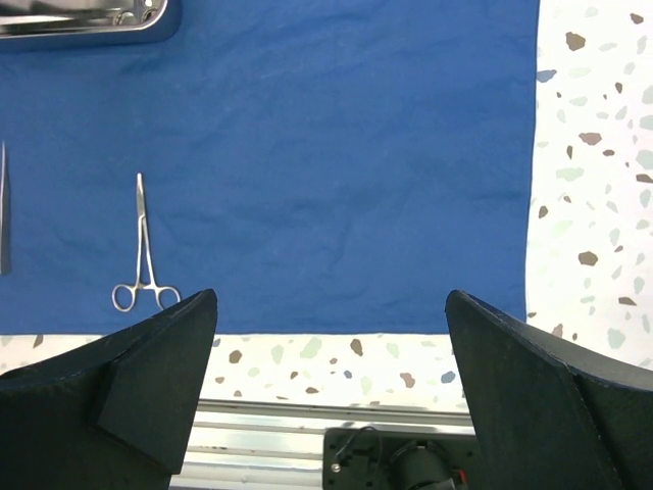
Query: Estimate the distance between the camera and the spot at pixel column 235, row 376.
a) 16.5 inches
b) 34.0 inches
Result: a
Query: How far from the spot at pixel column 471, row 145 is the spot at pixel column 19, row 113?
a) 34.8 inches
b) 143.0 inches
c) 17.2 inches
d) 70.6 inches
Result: c
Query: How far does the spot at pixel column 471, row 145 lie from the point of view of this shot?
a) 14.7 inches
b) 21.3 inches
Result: a
